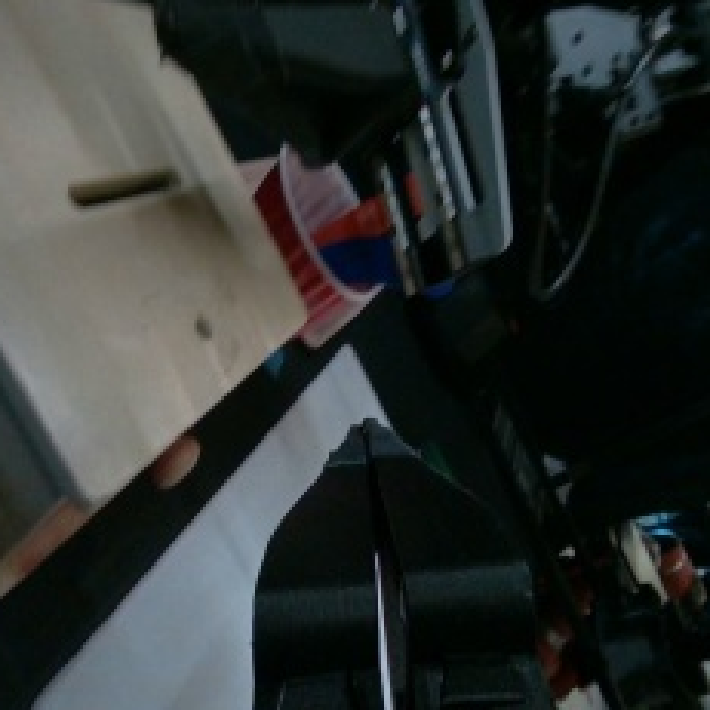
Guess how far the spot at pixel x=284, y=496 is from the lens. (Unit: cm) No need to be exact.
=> 33
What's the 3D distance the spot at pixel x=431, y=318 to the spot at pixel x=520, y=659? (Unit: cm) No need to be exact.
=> 54
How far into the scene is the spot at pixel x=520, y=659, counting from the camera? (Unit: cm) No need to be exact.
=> 7
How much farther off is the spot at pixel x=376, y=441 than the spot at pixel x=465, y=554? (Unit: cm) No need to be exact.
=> 5
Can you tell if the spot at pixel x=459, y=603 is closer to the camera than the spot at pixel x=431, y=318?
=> Yes.
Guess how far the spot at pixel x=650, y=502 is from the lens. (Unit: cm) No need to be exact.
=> 66
